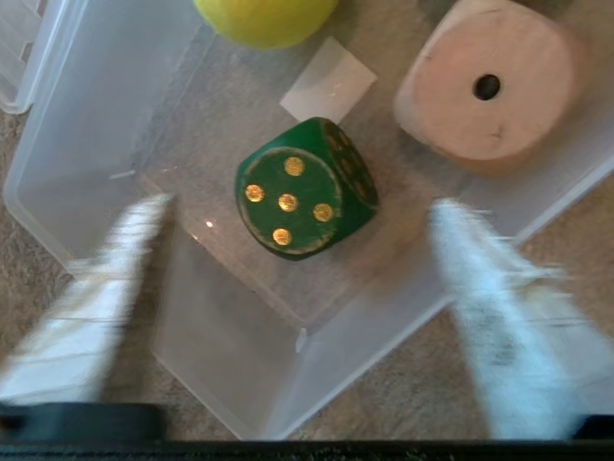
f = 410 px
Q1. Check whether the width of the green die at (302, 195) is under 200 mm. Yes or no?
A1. yes

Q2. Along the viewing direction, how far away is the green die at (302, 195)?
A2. That's 17.9 cm.

